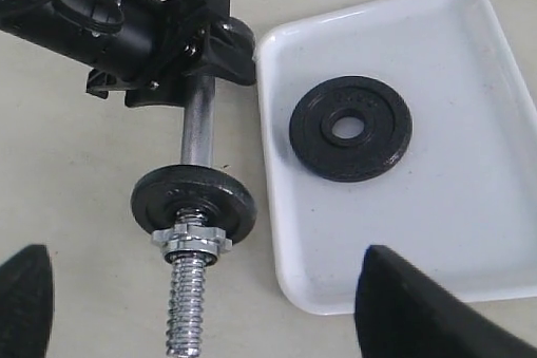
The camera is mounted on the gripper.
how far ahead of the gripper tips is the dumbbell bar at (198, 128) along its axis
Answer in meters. The dumbbell bar at (198, 128): 0.221m.
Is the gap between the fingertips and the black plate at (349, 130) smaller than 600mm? yes
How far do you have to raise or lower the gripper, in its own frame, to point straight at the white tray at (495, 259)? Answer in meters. Go 0.119m down.
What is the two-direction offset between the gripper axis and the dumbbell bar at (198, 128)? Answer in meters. Move 0.003m left and 0.038m down.
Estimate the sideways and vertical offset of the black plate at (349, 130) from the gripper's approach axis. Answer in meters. Move 0.118m right and 0.065m down.
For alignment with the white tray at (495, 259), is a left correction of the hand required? no
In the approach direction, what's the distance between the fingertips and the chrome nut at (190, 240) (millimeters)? 147mm.
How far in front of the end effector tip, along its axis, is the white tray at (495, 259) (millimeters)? Still 192mm.
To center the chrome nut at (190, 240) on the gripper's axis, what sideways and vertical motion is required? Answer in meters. Move 0.007m left and 0.078m down.
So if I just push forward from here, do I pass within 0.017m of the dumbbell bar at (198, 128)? no
